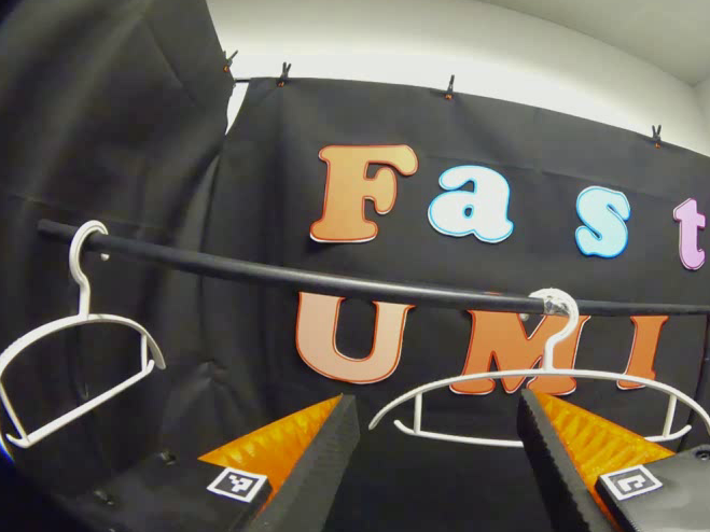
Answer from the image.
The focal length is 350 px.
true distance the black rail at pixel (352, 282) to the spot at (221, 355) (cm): 77.2
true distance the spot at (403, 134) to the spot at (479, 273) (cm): 55.0
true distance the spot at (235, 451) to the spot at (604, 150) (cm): 124.4
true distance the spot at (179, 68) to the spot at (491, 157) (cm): 100.4
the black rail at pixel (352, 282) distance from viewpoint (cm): 27.4
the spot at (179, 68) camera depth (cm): 74.4
